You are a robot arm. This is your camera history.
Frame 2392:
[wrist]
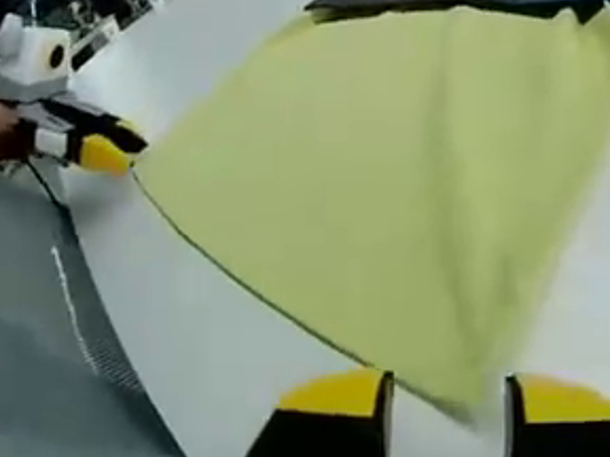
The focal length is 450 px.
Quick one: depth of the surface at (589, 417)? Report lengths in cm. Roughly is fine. Its depth is about 7 cm.
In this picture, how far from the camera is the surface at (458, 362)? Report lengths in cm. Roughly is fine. It's about 13 cm away.
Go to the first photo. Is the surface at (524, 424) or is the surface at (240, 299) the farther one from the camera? The surface at (240, 299) sits farther back.
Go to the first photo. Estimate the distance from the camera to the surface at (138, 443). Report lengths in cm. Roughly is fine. 18 cm.
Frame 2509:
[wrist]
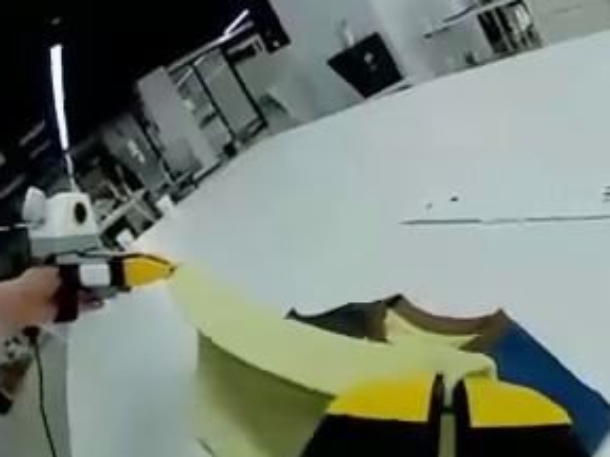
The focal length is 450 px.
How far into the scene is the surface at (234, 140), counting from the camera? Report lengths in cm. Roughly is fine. 632 cm or so.
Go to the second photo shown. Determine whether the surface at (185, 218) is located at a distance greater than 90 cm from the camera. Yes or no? yes
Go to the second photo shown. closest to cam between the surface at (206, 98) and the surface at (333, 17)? The nearer one is the surface at (333, 17).
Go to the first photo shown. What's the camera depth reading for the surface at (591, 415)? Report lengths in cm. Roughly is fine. 8 cm from the camera.
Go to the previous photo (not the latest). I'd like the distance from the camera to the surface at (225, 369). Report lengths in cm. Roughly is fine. The depth is 19 cm.
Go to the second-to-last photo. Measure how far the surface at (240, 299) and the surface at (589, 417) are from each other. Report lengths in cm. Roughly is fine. Around 16 cm, point to point.
